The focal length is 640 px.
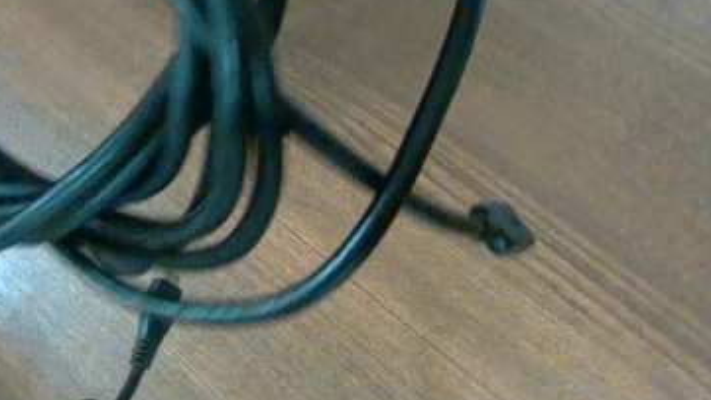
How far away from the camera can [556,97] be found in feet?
1.344

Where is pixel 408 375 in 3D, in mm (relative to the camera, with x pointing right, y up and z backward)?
(29, -98, -359)

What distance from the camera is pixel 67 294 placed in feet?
1.296

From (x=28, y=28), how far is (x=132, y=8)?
83 millimetres

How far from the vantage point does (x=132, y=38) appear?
18.03 inches

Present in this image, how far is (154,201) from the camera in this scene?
41.1 centimetres

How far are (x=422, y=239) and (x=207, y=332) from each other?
0.140 metres

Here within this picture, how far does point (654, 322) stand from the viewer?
357 millimetres

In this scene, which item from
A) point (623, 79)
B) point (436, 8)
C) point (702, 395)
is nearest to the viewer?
point (702, 395)

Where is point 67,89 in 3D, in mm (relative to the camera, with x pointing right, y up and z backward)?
(-206, 79, -449)

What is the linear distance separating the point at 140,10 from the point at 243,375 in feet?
0.908

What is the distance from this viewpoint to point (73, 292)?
395 millimetres

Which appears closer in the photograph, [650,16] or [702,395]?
[702,395]

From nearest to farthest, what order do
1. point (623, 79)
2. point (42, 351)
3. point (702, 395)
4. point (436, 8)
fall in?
1. point (702, 395)
2. point (42, 351)
3. point (623, 79)
4. point (436, 8)

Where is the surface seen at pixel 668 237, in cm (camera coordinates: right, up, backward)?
(17.9, -2.2, -37.2)

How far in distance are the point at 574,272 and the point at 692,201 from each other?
82 mm

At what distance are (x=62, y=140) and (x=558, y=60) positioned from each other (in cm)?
33.8

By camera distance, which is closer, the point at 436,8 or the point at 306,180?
the point at 306,180

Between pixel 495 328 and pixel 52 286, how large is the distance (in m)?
0.274

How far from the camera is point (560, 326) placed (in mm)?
361

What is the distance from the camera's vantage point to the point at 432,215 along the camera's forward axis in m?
0.390

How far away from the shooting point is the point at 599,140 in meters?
0.397

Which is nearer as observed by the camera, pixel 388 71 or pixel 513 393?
pixel 513 393
